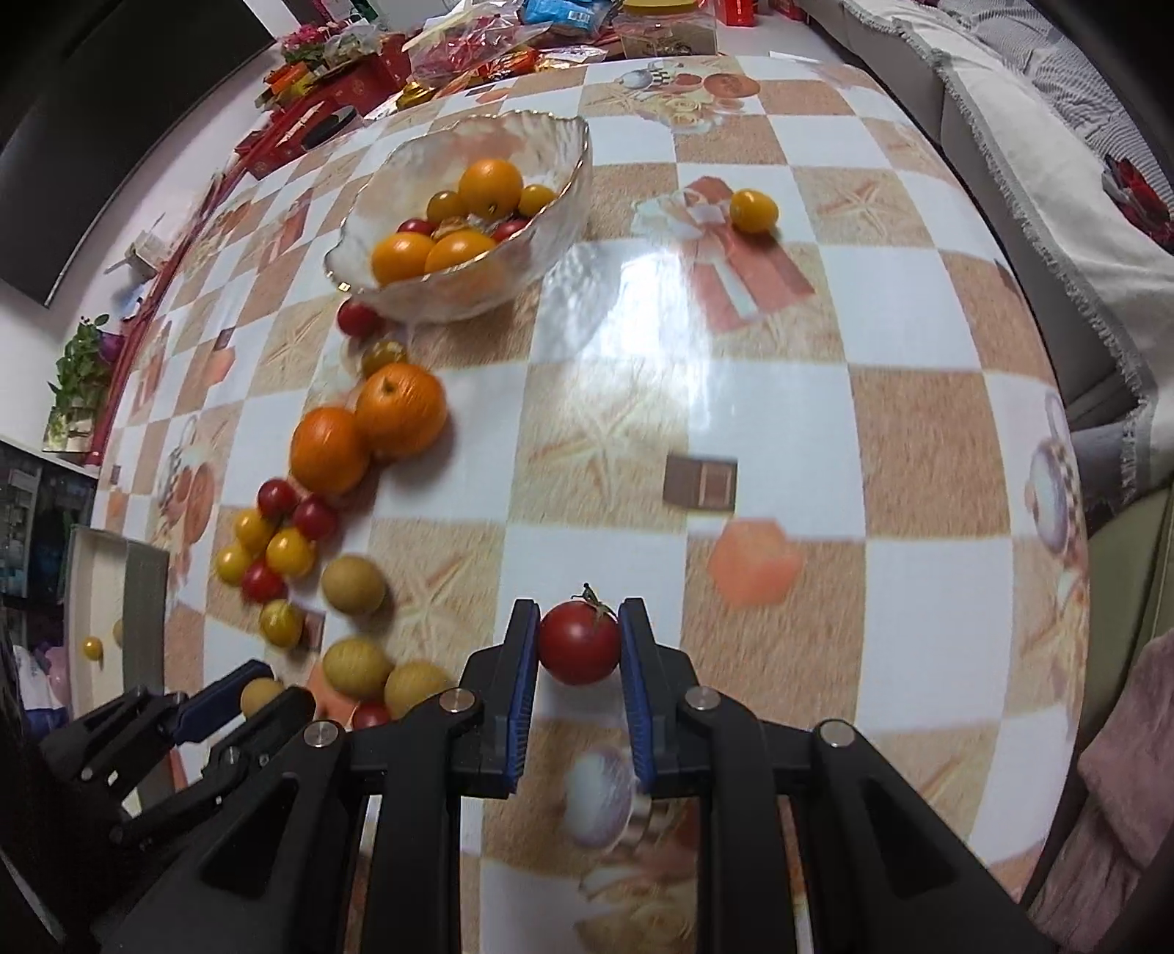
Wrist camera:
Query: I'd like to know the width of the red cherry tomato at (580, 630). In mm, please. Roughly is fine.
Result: 21mm
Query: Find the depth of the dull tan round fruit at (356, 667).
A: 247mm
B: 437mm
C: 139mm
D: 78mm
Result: C
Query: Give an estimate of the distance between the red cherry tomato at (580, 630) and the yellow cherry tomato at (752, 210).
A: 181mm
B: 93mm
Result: A
